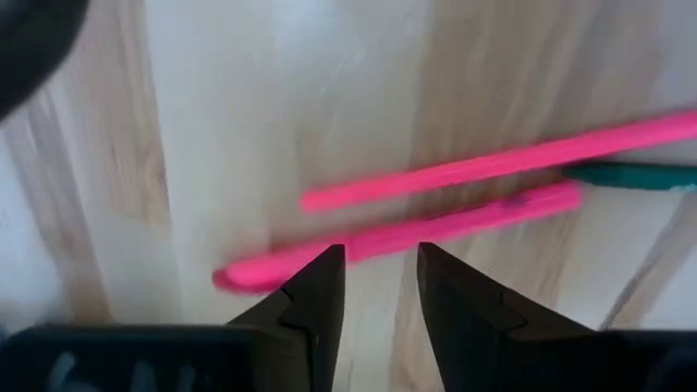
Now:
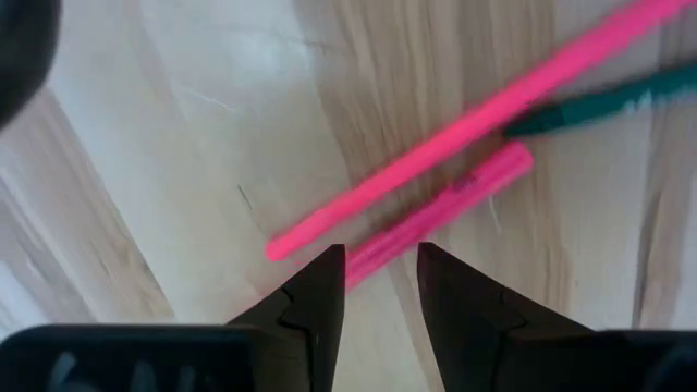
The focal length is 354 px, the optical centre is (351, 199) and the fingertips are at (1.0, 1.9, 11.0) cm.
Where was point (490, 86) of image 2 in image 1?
[570, 126]
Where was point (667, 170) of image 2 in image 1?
[671, 246]
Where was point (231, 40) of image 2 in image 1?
out of view
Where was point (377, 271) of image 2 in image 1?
[394, 252]
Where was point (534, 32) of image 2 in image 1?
[629, 98]
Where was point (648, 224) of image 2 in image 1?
[636, 280]
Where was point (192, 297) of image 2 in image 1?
[198, 217]
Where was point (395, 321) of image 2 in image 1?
[389, 300]
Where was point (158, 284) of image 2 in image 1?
[167, 194]
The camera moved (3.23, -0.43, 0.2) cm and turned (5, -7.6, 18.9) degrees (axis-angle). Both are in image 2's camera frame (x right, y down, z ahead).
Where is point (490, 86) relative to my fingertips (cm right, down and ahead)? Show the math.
Same point in image 1: (570, 126)
Lens distortion: small
With the camera's turn undone = (570, 126) rotated by (-5, 7.6, -18.9) degrees = (600, 73)
Shift in x = 600 - 490 = 110 px
Pixels from centre = 600 - 351 = 249 px
Depth = (focal length * move right - pixels from centre * move ahead) / shift = (354 * 3.23 - 249 * 0.2) / 110 = (1143.42 - 49.8) / 110 = 1093.62 / 110 = 9.9 cm
Right of the camera = (x - centre x) * depth / focal length = (490 - 351) * 9.9 / 354 = 3.9 cm
Down from the camera = (y - centre y) * depth / focal length = (86 - 199) * 9.9 / 354 = -3.2 cm
Offset = (right, down, depth) - fingertips = (3.9, -3.2, 9.9) - (1.0, 1.9, 11.0) = (2.9, -5.1, -1.1) cm
Between the fingers? no
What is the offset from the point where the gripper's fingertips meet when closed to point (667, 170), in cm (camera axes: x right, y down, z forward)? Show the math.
Same point in image 1: (671, 246)
Lens distortion: small
With the camera's turn undone = (671, 246) rotated by (-5, 7.6, -18.9) degrees = (772, 155)
Shift in x = 772 - 667 = 105 px
Pixels from centre = 772 - 351 = 421 px
Depth = (focal length * move right - pixels from centre * move ahead) / shift = (354 * 3.23 - 421 * 0.2) / 105 = (1143.42 - 84.2) / 105 = 1059.22 / 105 = 10.1 cm
Right of the camera = (x - centre x) * depth / focal length = (667 - 351) * 10.1 / 354 = 9.0 cm
Down from the camera = (y - centre y) * depth / focal length = (170 - 199) * 10.1 / 354 = -0.8 cm
Offset = (right, down, depth) - fingertips = (9.0, -0.8, 10.1) - (1.0, 1.9, 11.0) = (8.0, -2.7, -0.9) cm
Between the fingers? no
